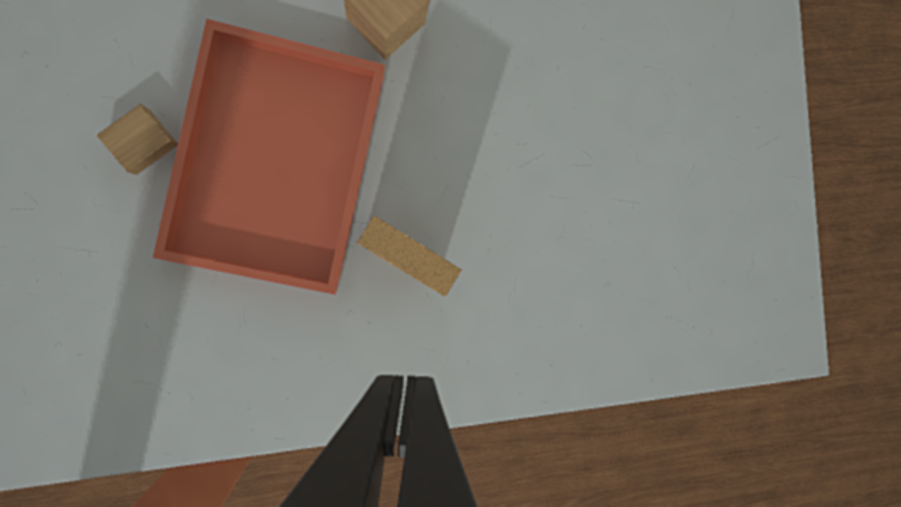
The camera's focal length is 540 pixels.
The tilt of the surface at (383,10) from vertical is 90 degrees.
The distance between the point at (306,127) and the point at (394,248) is 17.1 centimeters.
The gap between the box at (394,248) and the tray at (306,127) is 1.2 centimeters.
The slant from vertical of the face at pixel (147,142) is 90 degrees.
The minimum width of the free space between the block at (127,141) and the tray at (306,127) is 0.7 centimeters.
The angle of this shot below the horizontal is 83 degrees.
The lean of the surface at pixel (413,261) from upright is 90 degrees.
